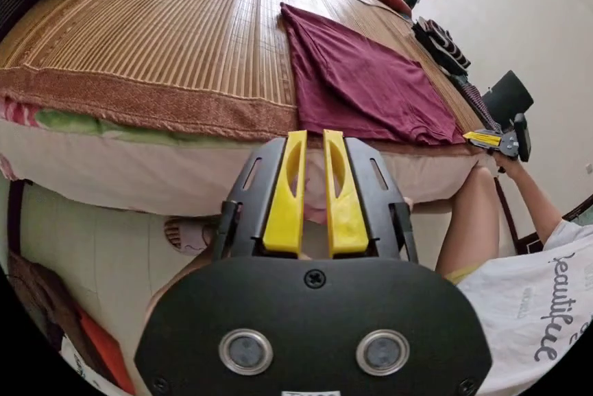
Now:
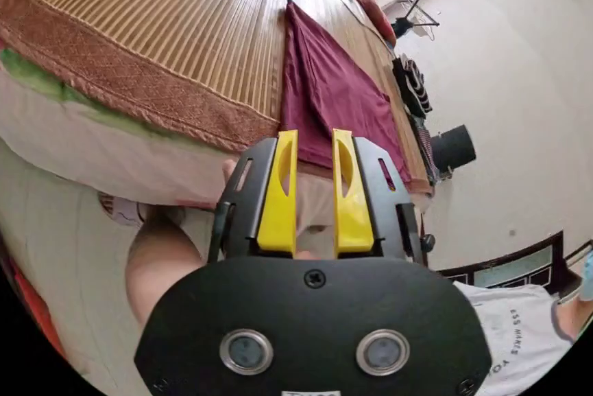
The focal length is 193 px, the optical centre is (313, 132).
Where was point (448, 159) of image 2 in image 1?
[507, 112]
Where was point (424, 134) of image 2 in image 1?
[472, 91]
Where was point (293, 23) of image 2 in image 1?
[290, 21]
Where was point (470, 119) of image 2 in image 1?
[513, 61]
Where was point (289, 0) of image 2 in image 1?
[282, 3]
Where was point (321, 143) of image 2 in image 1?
[346, 116]
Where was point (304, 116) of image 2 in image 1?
[322, 95]
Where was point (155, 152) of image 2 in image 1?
[183, 156]
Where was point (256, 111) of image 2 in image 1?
[270, 101]
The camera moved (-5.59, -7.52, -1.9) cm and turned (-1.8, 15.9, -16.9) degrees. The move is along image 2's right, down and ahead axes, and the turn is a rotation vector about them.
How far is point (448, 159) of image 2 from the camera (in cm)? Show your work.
Match in image 1: (507, 112)
Lens distortion: too large to triangulate
Estimated depth ≈ 308.6 cm
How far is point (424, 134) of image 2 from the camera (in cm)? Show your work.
Match in image 1: (472, 91)
Lens distortion: too large to triangulate
Estimated depth ≈ 161.4 cm
